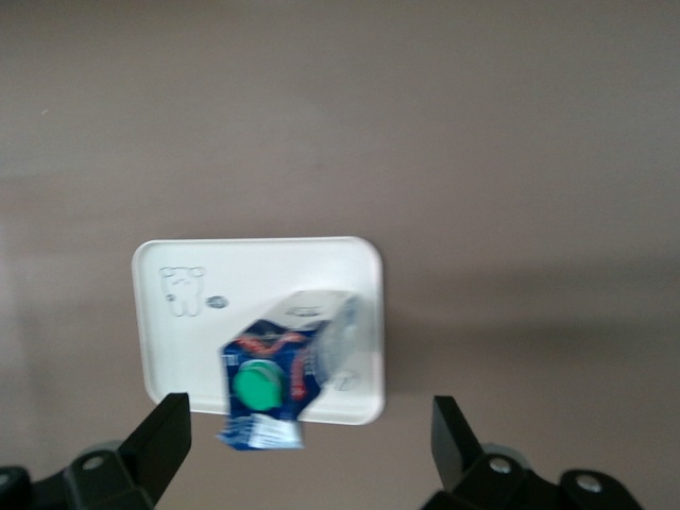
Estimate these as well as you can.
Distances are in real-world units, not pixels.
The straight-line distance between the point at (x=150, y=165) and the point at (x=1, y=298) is 12.3 inches.
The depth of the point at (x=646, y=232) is 15.5 inches.
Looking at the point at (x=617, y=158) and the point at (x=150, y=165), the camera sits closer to the point at (x=617, y=158).
